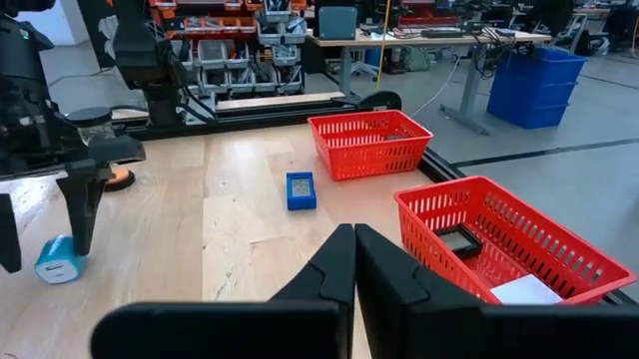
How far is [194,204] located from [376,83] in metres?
3.350

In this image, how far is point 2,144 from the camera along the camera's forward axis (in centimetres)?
25.2

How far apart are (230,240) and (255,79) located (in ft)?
6.099

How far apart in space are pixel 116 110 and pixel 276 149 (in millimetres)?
361

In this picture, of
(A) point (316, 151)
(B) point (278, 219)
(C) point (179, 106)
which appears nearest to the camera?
(B) point (278, 219)

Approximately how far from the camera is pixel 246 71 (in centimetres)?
202.9

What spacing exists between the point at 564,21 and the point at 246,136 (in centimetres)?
412.7

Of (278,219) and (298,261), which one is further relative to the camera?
(278,219)

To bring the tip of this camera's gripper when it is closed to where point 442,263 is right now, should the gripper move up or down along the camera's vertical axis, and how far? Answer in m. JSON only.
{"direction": "down", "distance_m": 0.050}

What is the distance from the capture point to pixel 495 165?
213.7 centimetres

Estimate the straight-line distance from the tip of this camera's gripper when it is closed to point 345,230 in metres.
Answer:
0.012

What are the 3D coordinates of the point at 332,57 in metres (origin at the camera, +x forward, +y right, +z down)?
(3.615, 0.127, -1.376)

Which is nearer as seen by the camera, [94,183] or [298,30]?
[94,183]

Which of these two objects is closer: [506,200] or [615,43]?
[506,200]

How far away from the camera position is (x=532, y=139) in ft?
8.152

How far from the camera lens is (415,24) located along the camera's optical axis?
2508mm

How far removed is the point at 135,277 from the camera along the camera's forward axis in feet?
0.971

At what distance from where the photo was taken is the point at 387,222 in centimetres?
36.9

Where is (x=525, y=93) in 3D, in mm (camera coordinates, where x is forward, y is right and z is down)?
(2572, 1633, -699)

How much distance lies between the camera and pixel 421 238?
29.1 centimetres

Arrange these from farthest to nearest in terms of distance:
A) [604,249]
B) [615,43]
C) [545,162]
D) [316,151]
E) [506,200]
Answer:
[615,43], [545,162], [604,249], [316,151], [506,200]

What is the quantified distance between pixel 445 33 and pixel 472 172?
3.185 feet

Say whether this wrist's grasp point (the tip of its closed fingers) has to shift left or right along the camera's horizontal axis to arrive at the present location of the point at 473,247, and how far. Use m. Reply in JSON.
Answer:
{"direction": "right", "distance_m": 0.135}

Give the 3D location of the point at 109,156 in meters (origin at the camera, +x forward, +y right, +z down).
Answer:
(0.278, -0.183, -0.021)

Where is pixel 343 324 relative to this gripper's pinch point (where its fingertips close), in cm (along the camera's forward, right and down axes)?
(-7.3, -0.8, -0.2)

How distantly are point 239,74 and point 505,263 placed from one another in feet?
6.536

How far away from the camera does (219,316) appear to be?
35mm
